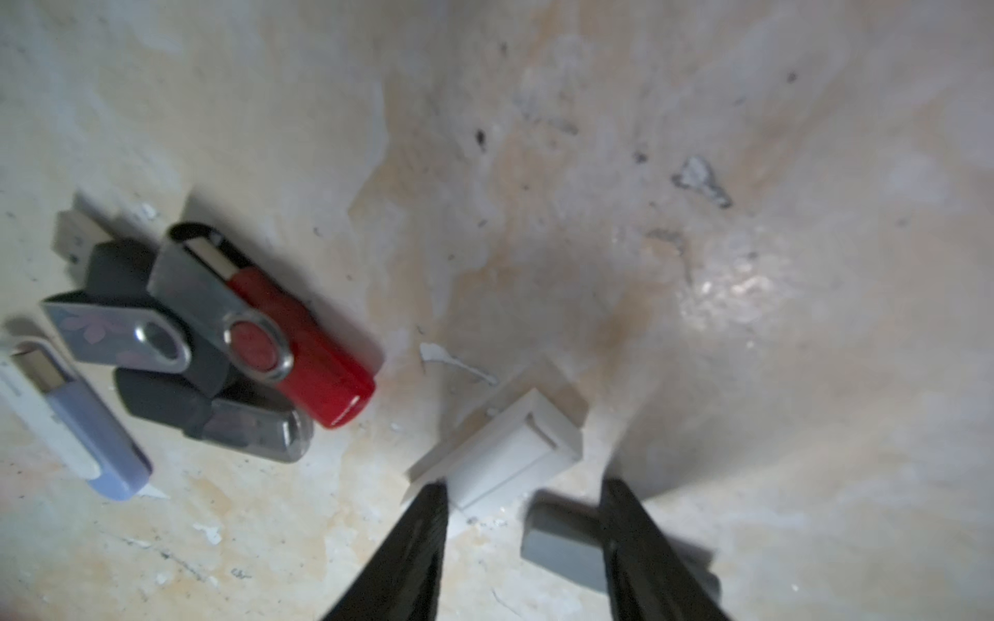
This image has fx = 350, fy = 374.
Operator: Tell me how far the end effector's fingertips are from the red swivel drive located at (302, 343). Measure in mm. A rough figure will do. Answer in JSON.
Robot: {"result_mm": 66}
Operator: Relative to the gripper, how far over to the left or right is the white usb flash drive located at (499, 445) in mm? A rough figure will do. Answer in JSON. Positive means right.
Robot: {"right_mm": -2}
Operator: For the grey drive located at (565, 543), what's the left/right correction for the gripper in mm? A rough figure will do. Answer in JSON. Count right as positive.
Robot: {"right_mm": 16}
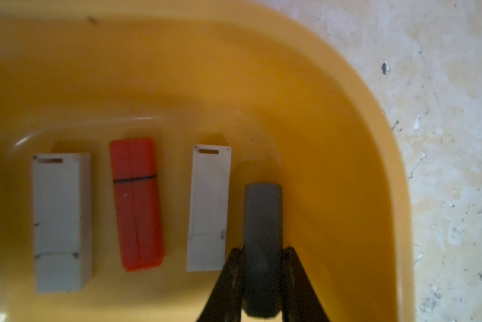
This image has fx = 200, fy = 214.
Operator: Tell me how far the end effector's fingertips are from the orange drive located at (137, 205). Measure in mm. A rough figure will do. Answer in JSON.
Robot: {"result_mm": 63}
Operator: Relative to the gripper, how far over to the left or right is the white drive located at (60, 220) in mm? A rough figure will do. Answer in JSON. Positive means right.
Robot: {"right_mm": -87}
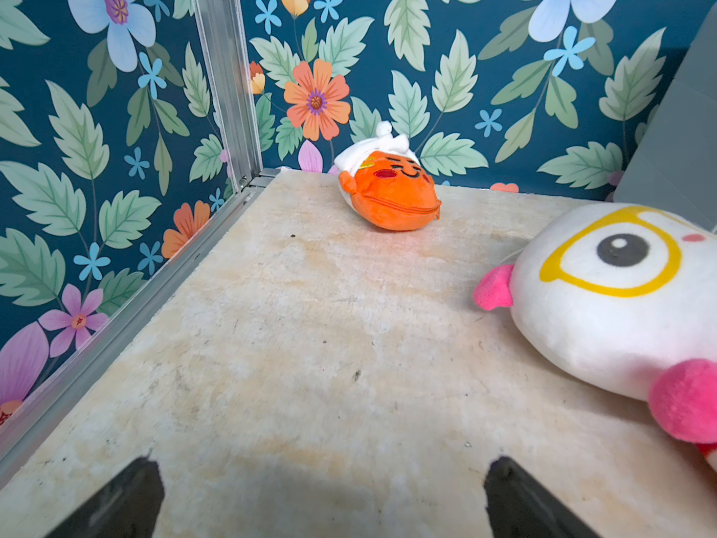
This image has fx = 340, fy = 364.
Operator: Tell me how far the end effector's fingertips are from the orange pouch located at (390, 200). Measure in mm. A rough figure will do. Answer in JSON.
Robot: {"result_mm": 248}
Operator: Relative to the gripper, how far over to the left or right is the doll located at (648, 309) in mm? A rough figure will do. Answer in JSON. Count right as positive.
Robot: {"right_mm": 147}
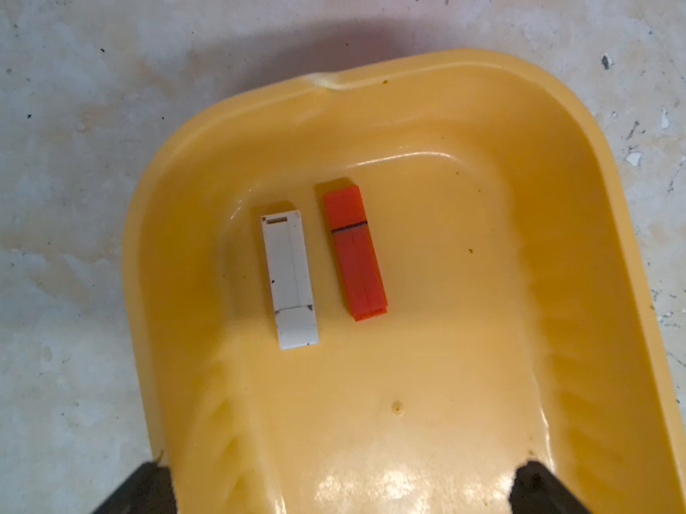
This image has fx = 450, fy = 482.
Operator: Tell me how far the end effector's fingertips are from the white stick located at (289, 278). Measure in mm. A rough figure will do. Answer in JSON.
Robot: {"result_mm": 107}
